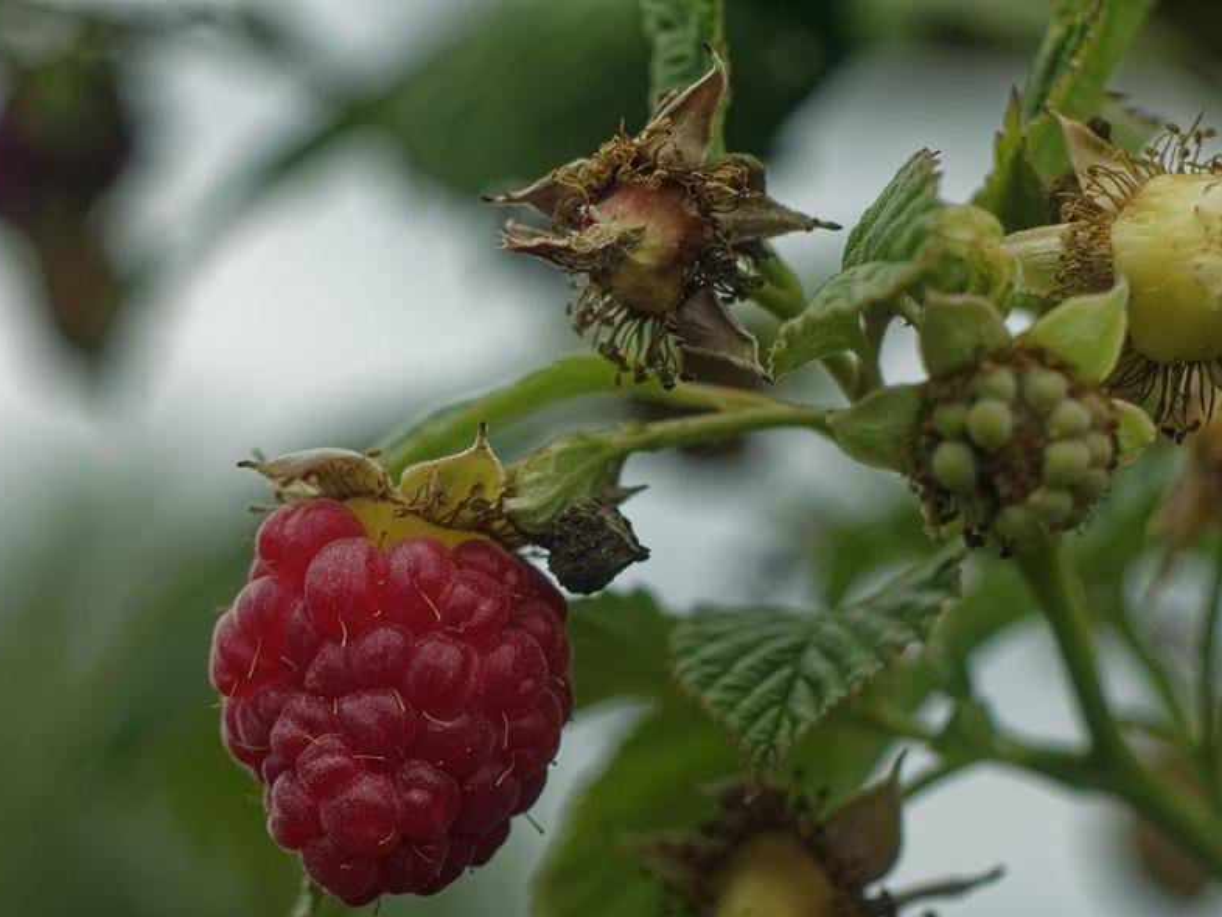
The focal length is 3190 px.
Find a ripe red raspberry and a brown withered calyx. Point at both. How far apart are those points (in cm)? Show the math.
Ripe red raspberry: at (391, 695), depth ≈ 16.2 cm
Brown withered calyx: at (659, 240), depth ≈ 16.1 cm
Gap in the image plane ≈ 2.7 cm
Depth gap = 16.2 - 16.1 = 0.1 cm
Distance = √(gap in the image plane² + depth gap²) = √(2.7² + 0.1²) = 2.7 cm
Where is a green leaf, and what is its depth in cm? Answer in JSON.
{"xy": [801, 655], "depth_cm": 17.0}
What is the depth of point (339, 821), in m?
0.16
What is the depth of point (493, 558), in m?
0.17
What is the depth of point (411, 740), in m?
0.16
